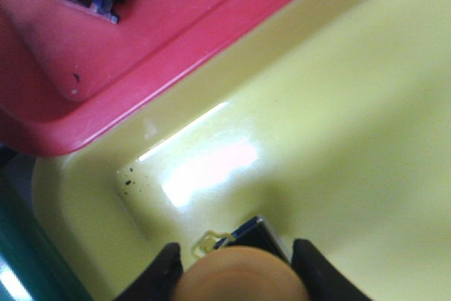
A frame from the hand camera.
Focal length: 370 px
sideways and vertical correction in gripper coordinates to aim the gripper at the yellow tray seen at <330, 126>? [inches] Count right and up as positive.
1.6, 1.2
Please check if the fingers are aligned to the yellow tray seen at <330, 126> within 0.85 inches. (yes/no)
No
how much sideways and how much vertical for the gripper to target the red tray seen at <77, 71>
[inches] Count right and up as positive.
-3.2, 2.1
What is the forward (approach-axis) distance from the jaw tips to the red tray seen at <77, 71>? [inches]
3.4
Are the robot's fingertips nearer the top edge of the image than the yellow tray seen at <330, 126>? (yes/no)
No
